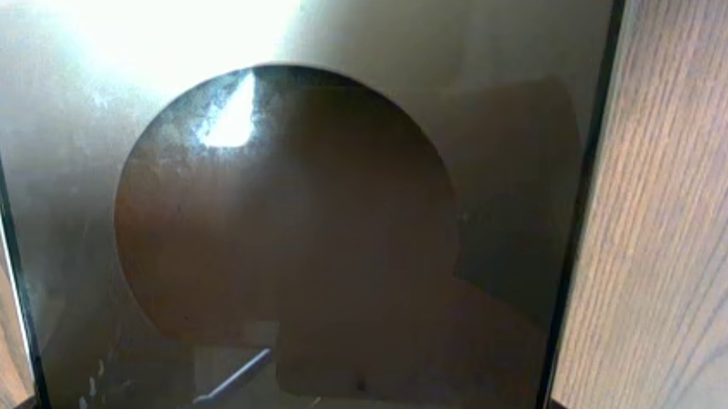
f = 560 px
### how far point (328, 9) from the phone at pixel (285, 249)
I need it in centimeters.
3.3 centimeters

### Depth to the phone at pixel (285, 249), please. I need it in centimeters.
7.9 centimeters

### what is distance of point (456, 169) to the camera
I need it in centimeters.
8.0 centimeters

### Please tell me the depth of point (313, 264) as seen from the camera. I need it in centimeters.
8.0 centimeters

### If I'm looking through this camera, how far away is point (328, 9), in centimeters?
7.3 centimeters

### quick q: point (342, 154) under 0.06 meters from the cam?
no

